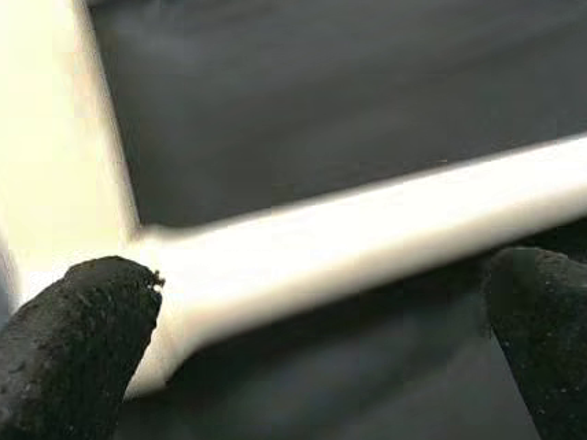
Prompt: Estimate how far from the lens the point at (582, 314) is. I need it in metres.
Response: 0.075

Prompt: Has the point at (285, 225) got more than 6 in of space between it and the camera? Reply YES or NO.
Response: YES

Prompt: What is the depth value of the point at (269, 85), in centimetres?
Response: 44.8

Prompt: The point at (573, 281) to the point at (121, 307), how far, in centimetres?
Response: 6.6

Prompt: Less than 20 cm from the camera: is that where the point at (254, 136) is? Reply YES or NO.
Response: NO

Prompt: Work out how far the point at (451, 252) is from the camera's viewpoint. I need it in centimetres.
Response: 21.6

